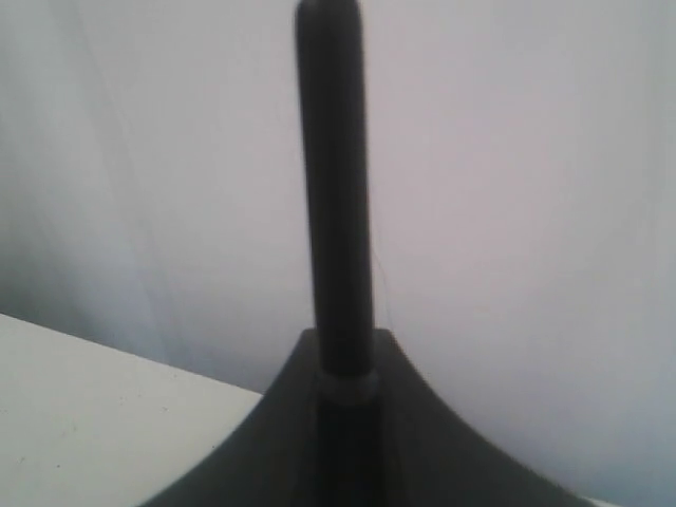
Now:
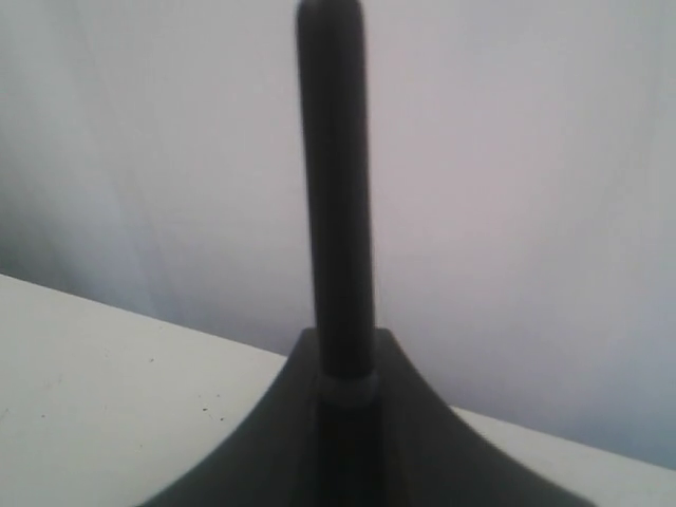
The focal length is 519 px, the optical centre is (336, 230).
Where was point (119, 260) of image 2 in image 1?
[131, 304]
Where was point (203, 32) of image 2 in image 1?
[219, 91]
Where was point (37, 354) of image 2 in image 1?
[49, 400]
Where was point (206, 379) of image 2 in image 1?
[215, 428]
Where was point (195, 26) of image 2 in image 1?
[212, 86]
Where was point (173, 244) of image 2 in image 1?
[184, 289]
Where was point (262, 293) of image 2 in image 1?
[271, 338]
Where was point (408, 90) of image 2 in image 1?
[412, 147]
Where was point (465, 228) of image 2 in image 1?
[470, 278]
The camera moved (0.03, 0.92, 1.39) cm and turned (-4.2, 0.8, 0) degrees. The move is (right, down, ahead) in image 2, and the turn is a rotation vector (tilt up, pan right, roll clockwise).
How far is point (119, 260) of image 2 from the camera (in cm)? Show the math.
Same point in image 1: (131, 304)
Lens distortion: small
With the camera's turn undone = (131, 304) rotated by (4.2, -0.8, 0) degrees = (124, 266)
Parallax in y = 266 - 260 = 6 px, too small to triangulate
Estimated depth: about 71.9 cm
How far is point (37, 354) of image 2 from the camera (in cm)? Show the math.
Same point in image 1: (49, 400)
Lens distortion: small
With the camera's turn undone = (49, 400) rotated by (4.2, -0.8, 0) degrees = (46, 360)
Parallax in x = 46 - 37 = 9 px, too small to triangulate
Estimated depth: about 50.2 cm
